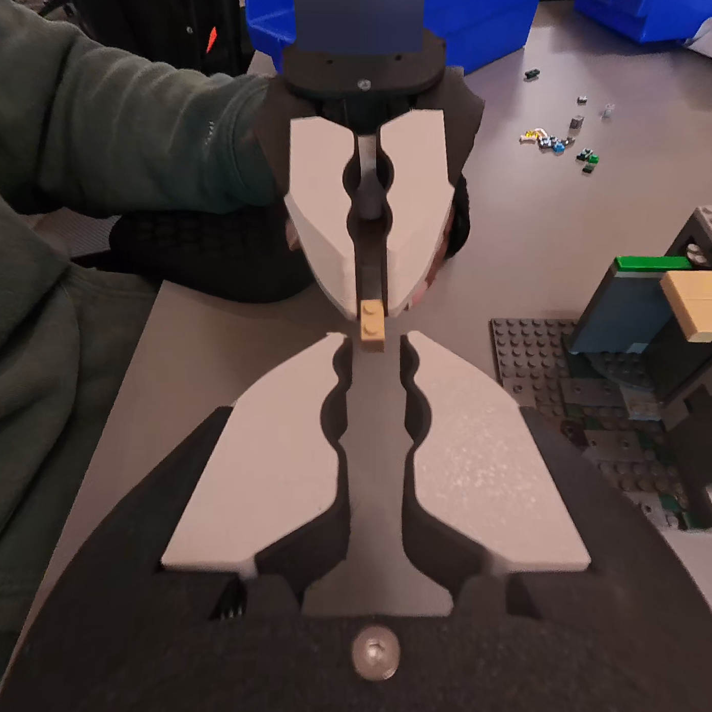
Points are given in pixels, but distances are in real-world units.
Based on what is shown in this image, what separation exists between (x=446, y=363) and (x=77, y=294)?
0.911 feet

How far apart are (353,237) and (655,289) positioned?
0.150 meters

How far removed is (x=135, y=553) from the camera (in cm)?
6.5

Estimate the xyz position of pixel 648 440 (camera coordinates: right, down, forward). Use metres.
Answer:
(0.153, 0.045, 0.205)

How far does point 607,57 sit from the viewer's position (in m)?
0.494

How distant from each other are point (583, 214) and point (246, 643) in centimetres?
36.8

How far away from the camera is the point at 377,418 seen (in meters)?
0.229

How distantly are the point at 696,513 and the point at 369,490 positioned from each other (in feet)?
0.504

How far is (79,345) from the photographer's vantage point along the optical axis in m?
0.255

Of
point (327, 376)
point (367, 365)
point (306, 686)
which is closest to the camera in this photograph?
point (306, 686)

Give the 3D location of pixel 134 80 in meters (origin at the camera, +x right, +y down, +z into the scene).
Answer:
(-0.157, -0.196, 0.307)

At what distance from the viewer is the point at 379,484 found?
0.208 m

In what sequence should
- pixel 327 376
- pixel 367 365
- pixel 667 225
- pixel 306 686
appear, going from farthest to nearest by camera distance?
pixel 667 225
pixel 367 365
pixel 327 376
pixel 306 686

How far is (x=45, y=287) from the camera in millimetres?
242

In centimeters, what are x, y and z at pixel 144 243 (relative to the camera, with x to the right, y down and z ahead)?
(-15.4, -8.2, 31.1)

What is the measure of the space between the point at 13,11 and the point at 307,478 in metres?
0.419

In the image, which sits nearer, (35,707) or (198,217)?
(35,707)

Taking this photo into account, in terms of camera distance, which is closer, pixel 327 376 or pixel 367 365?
pixel 327 376

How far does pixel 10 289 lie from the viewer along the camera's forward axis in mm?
217

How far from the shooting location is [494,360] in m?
0.247

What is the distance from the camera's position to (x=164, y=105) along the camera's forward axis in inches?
11.71

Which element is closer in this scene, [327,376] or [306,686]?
[306,686]

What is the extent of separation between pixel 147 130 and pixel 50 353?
6.82 inches
